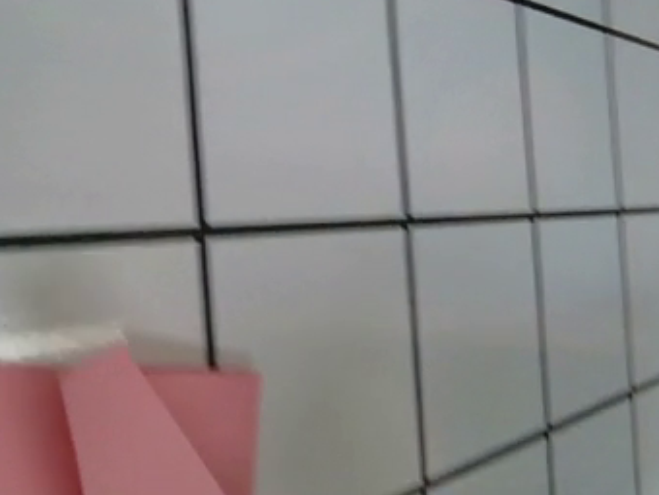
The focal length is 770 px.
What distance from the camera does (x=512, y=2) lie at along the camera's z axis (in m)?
0.368

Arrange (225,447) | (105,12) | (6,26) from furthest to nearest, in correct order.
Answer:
(225,447) > (105,12) > (6,26)

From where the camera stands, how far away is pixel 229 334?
0.736ft

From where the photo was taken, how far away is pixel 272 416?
23.6cm

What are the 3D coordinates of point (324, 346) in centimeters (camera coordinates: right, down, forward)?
(-0.2, 3.3, 25.6)

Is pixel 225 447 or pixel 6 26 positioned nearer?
pixel 6 26

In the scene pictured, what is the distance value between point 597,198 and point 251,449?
0.884 feet

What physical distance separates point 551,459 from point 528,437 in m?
0.026

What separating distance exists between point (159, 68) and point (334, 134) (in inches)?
2.92

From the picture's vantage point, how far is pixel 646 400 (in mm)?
461

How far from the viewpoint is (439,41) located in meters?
0.316

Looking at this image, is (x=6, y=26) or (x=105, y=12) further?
(x=105, y=12)

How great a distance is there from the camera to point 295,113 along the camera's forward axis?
0.250 metres

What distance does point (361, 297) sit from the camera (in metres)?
0.272

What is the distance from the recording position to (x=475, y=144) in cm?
33.4

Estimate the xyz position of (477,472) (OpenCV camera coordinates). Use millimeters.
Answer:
(60, 93, 323)

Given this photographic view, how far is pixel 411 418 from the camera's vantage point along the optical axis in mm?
290

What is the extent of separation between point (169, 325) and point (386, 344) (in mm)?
98

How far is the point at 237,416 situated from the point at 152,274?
52 mm

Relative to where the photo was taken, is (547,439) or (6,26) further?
(547,439)

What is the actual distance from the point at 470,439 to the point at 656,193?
24.4 centimetres

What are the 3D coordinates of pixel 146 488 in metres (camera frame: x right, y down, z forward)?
(-0.044, 0.058, 0.179)

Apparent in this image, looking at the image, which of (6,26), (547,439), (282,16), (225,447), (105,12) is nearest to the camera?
(6,26)
